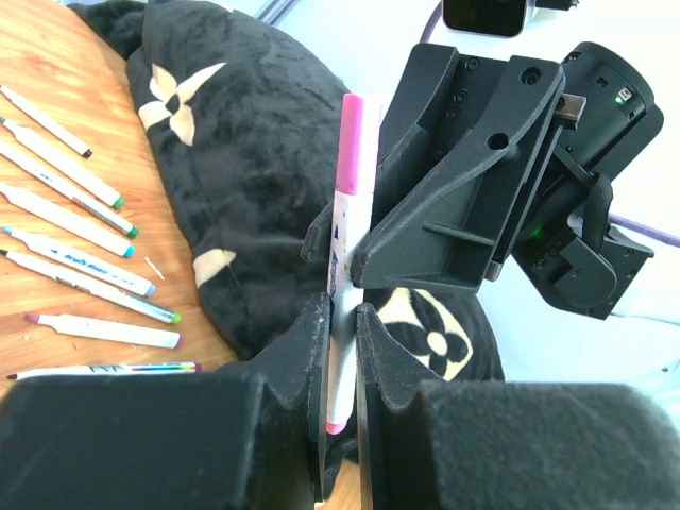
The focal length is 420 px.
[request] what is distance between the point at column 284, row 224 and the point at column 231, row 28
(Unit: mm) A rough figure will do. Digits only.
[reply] 297
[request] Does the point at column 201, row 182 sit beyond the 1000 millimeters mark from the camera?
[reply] No.
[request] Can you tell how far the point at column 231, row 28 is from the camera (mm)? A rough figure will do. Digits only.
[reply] 513
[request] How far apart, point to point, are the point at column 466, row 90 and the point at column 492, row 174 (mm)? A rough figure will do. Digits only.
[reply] 44
